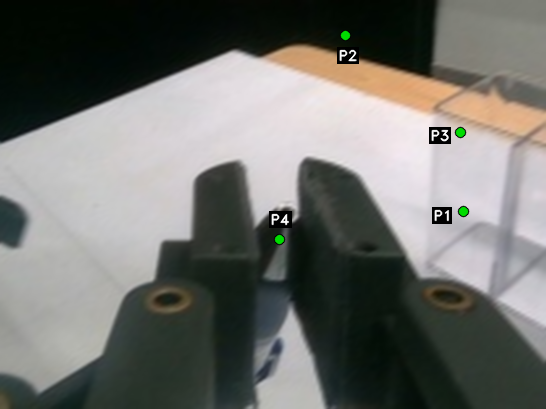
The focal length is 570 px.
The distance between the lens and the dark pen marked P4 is 99 mm.
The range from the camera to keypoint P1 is 299 mm.
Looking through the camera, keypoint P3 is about 277 mm away.
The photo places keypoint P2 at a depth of 1542 mm.
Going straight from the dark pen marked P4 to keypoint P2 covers 1527 mm.
